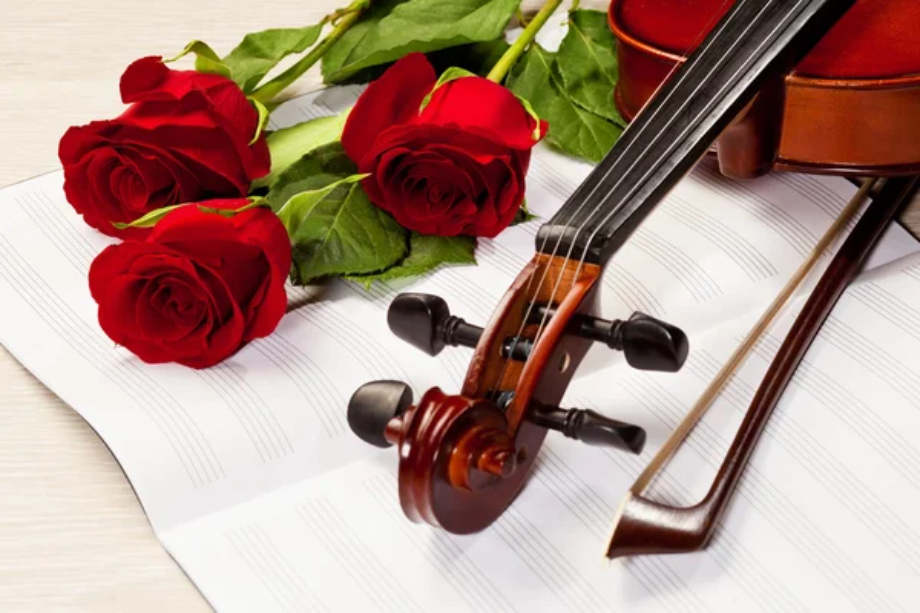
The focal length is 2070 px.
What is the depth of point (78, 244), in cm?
89.2
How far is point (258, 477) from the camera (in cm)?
75.4
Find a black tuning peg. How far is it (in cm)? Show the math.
Position in the image: (637, 340)
Endpoints: (538, 313), (687, 353)
Size in pixels = sqrt((687 - 538)^2 + (353 - 313)^2) = 154 px
Real size: about 5.1 cm
Distance from the camera = focal length * real size / size in pixels = 2070 * 5.1 / 154 = 68.6 cm
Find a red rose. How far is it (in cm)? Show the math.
Position in the image: (163, 147)
Endpoints: (65, 187), (255, 111)
Size in pixels = sqrt((255 - 65)^2 + (187 - 111)^2) = 205 px
Real size: about 8.3 cm
Distance from the camera = focal length * real size / size in pixels = 2070 * 8.3 / 205 = 83.8 cm
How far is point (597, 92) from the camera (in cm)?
93.0
